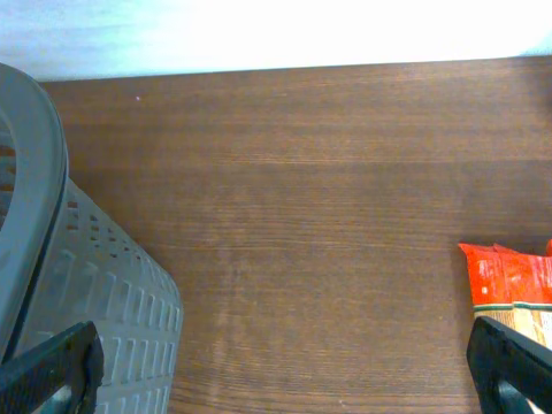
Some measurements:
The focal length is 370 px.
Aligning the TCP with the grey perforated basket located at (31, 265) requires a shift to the left.
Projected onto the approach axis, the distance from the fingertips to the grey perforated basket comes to 45 mm.
